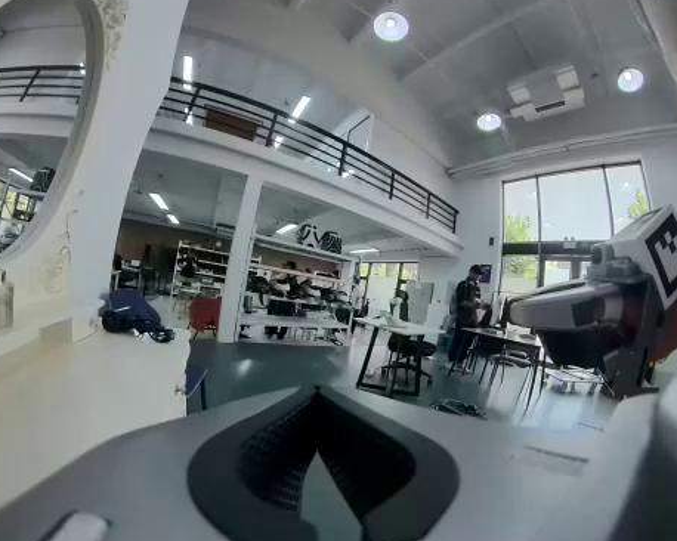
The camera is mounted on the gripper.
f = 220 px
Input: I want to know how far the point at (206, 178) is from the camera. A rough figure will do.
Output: 3.05 m
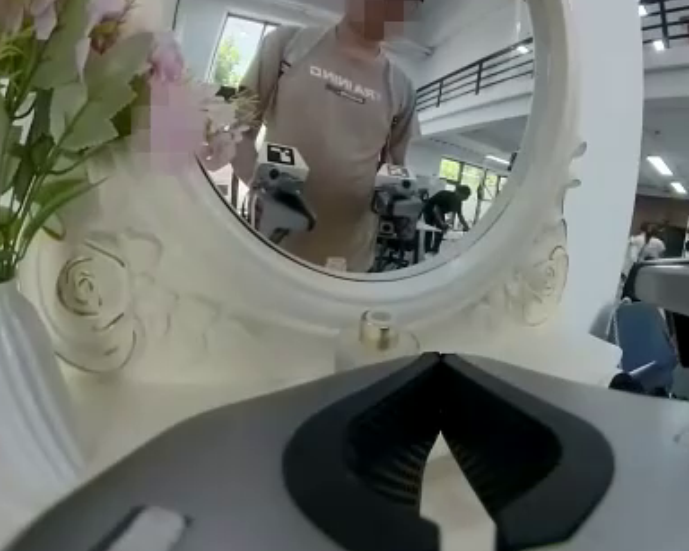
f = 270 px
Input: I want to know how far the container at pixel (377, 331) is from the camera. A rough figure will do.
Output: 0.21 m
